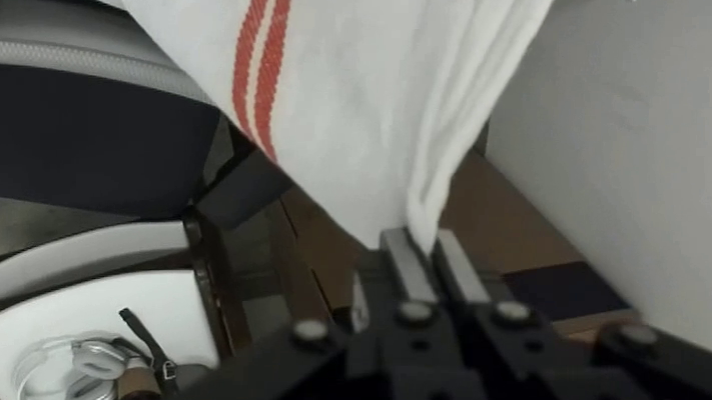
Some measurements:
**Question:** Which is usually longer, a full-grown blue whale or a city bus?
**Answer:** A blue whale

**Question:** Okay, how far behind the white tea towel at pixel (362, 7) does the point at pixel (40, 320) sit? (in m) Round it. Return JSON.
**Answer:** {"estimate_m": 1.1}

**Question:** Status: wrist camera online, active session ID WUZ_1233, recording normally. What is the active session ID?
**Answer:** The active session ID is WUZ_1233.

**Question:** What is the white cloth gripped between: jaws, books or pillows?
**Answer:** Jaws

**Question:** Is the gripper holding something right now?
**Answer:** Yes, it is.

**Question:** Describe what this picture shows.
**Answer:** A dark gripper holds a white cloth with red stripes above a cluttered area with a brown cardboard-like surface, a dark object and a white surface with a cable and strap on it.

